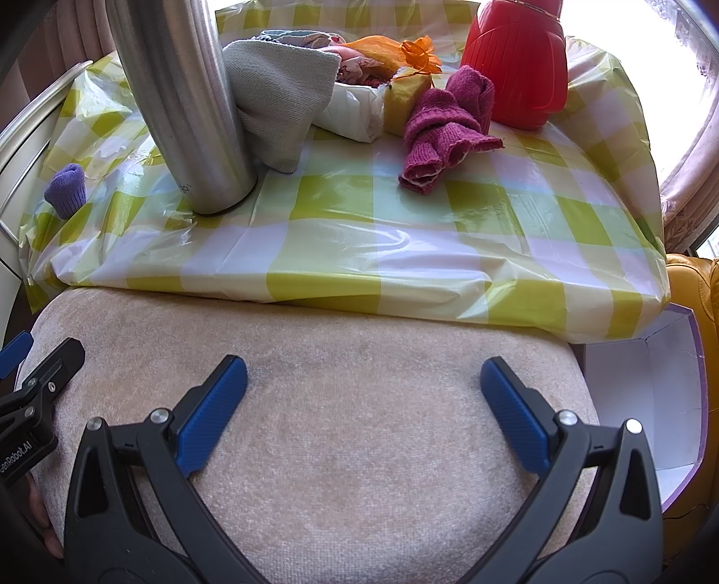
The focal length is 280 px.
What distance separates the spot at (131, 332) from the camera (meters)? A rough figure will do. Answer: 0.12 m
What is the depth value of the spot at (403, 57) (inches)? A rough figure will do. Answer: 9 in
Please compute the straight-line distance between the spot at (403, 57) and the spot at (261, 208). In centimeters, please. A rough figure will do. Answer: 22 cm
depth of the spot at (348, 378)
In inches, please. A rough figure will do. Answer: 4 in
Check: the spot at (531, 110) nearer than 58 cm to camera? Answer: Yep
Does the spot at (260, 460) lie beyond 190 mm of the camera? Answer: Nope
